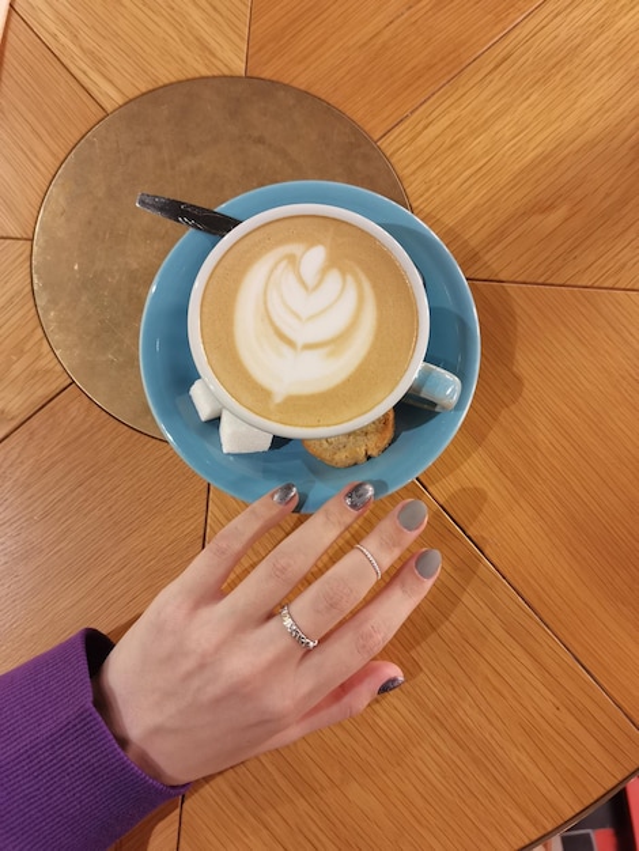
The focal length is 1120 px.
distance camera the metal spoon approx. 499 mm
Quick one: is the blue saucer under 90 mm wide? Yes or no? no
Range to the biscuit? approx. 508 mm
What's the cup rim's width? approx. 102 mm
